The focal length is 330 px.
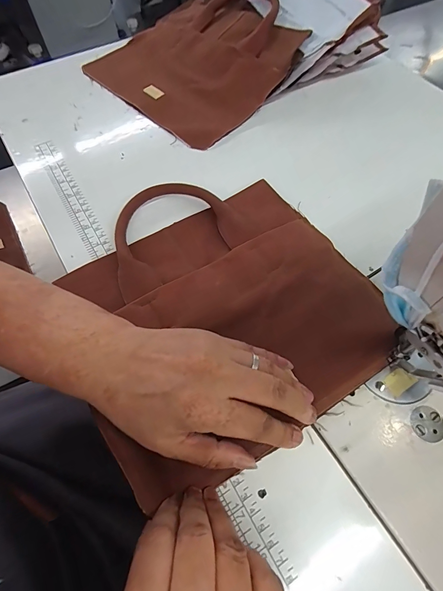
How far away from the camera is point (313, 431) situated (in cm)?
23.9

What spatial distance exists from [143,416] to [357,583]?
6.47 inches

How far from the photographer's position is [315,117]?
40.7 cm

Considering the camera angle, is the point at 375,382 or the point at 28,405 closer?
the point at 375,382

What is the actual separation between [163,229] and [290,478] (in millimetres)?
240

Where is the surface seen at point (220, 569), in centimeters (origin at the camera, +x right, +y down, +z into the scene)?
(0.0, 13.3, 16.2)

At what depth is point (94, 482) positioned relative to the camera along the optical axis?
0.324 metres

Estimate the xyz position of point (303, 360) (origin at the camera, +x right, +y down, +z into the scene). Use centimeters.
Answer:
(6.5, 5.1, 25.8)

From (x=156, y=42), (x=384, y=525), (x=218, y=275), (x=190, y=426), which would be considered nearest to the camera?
(x=190, y=426)

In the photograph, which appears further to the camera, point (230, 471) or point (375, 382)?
point (375, 382)

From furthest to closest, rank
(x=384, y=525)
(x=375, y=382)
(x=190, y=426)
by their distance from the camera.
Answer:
(x=375, y=382) → (x=384, y=525) → (x=190, y=426)

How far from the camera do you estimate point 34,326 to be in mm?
219

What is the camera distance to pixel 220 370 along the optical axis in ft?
0.651

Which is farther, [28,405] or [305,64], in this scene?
[305,64]

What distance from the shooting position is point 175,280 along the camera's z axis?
289 millimetres

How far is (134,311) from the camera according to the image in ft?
0.909

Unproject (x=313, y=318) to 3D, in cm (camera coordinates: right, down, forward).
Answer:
(7.6, 1.9, 27.1)

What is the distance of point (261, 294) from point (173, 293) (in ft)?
0.249

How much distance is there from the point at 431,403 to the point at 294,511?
13.0 centimetres

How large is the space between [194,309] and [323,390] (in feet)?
0.390

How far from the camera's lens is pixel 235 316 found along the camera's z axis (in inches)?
10.65

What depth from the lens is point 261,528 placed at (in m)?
0.214

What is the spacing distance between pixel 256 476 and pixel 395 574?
9.7 centimetres
